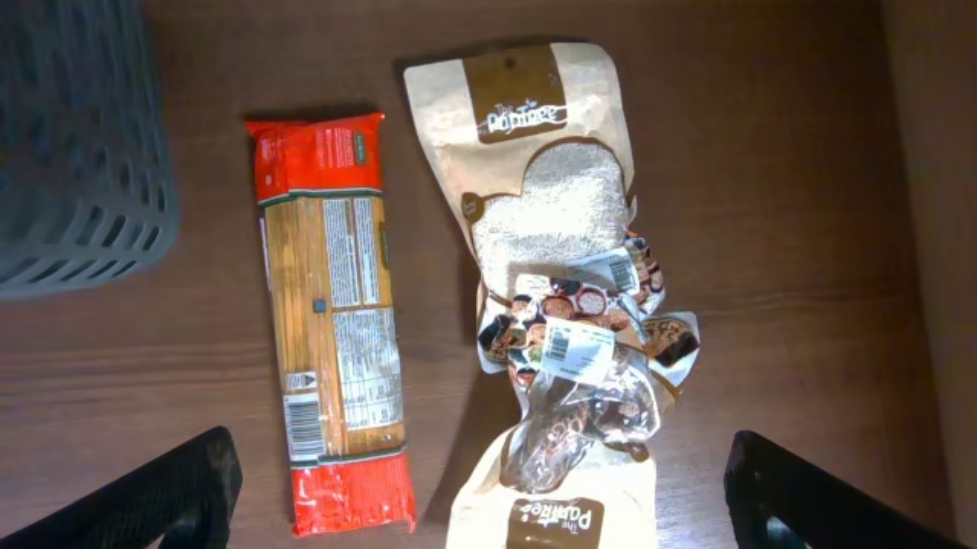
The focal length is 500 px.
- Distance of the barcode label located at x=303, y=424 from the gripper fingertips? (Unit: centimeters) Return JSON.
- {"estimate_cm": 27.3}
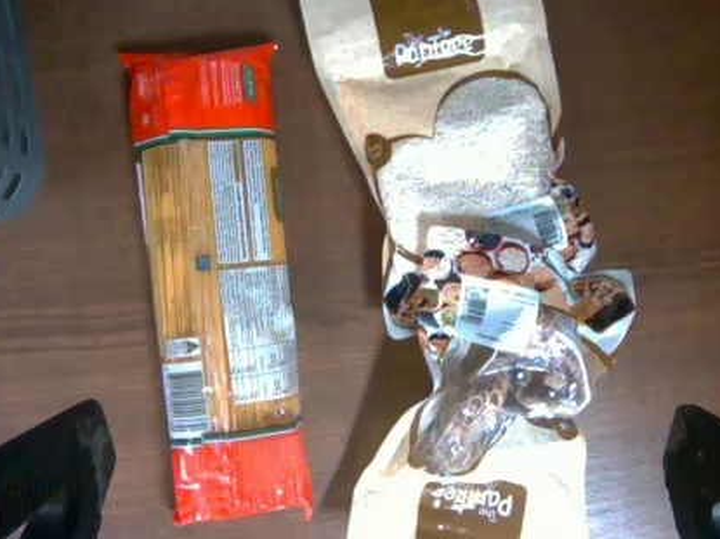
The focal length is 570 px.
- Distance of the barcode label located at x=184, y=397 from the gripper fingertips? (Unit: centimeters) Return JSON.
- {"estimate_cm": 27.3}
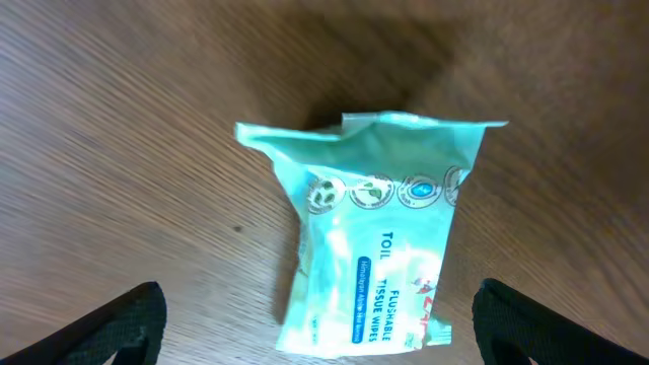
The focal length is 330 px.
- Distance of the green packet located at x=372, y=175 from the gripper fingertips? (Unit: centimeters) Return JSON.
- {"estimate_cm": 4.0}
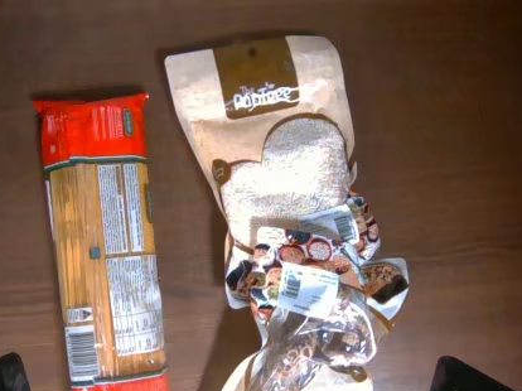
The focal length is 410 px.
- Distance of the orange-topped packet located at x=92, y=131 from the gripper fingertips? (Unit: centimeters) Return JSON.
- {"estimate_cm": 29.4}
